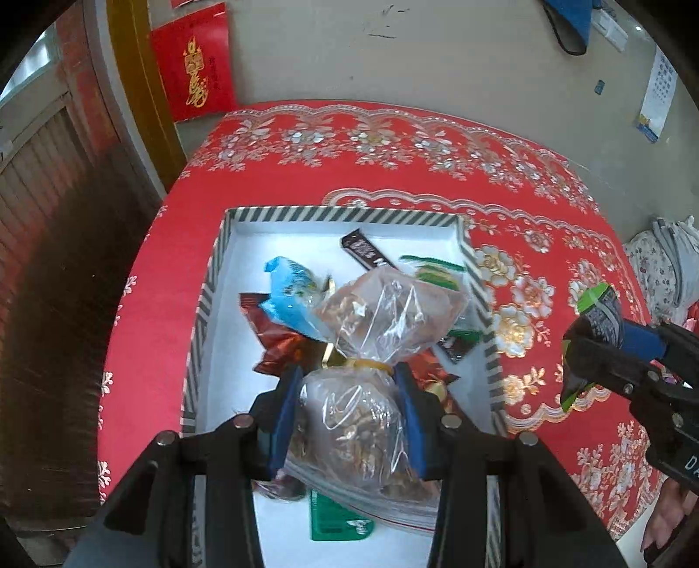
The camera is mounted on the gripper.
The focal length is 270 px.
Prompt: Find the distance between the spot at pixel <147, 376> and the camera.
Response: Roughly 0.183 metres

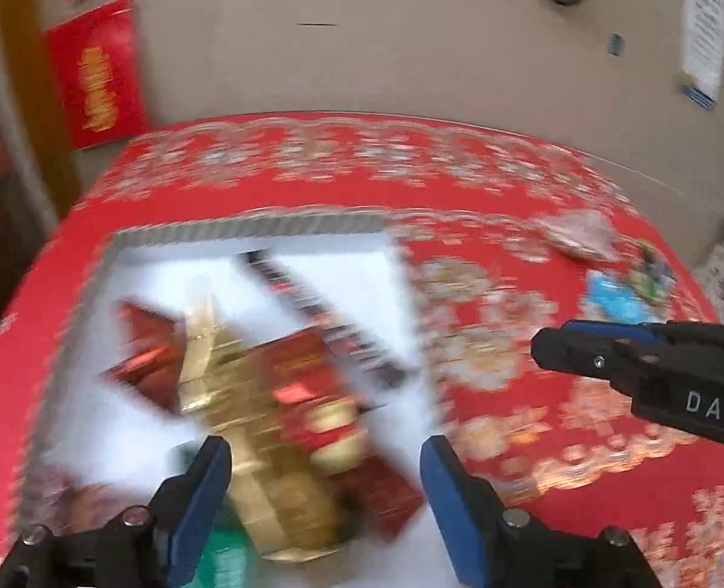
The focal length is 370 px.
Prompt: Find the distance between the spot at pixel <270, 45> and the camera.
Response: Roughly 0.478 metres

